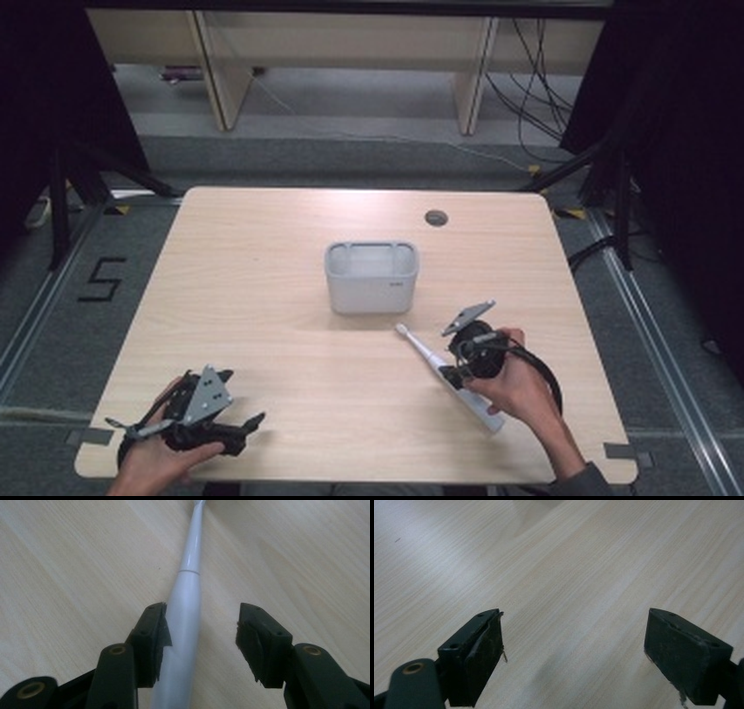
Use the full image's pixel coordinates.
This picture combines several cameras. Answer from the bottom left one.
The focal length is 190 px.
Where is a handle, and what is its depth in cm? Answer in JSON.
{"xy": [187, 608], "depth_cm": 10.9}
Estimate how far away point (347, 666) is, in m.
0.15
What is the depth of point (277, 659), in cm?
6.9
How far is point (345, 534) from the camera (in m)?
0.17
